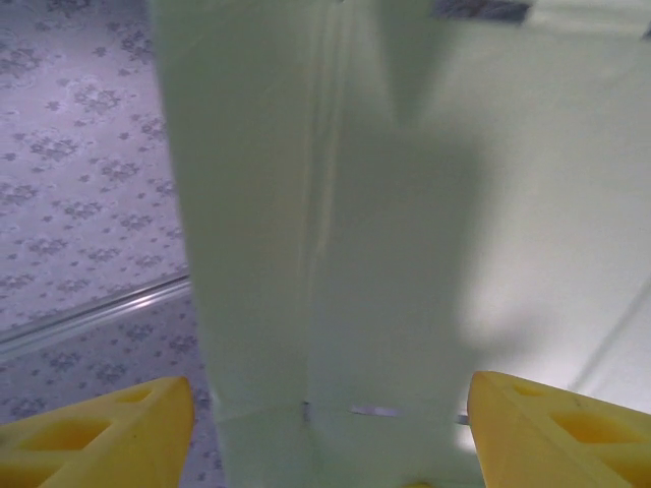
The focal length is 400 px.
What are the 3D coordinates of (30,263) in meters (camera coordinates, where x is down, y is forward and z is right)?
(0.030, 0.613, -0.463)

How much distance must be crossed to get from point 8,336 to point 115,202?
0.34 meters

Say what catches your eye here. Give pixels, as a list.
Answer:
- paper box (326, 255)

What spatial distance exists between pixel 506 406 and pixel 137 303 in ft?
2.73

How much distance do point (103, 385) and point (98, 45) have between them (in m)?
0.56

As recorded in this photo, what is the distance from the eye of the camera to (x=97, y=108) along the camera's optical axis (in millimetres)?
485

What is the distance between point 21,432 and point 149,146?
22.08 inches

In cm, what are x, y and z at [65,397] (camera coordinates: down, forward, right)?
(26.4, 68.0, -45.2)

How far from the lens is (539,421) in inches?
2.65

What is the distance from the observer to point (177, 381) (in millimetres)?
88

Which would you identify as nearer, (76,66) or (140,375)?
(76,66)

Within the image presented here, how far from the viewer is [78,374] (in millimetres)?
705

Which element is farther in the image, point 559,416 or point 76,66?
point 76,66

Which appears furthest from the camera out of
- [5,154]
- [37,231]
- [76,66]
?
[37,231]

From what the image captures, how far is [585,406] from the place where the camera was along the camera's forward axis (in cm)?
7.2

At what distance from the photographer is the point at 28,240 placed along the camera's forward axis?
0.58 metres

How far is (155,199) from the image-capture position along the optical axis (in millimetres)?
642

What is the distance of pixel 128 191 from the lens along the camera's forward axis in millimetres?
603
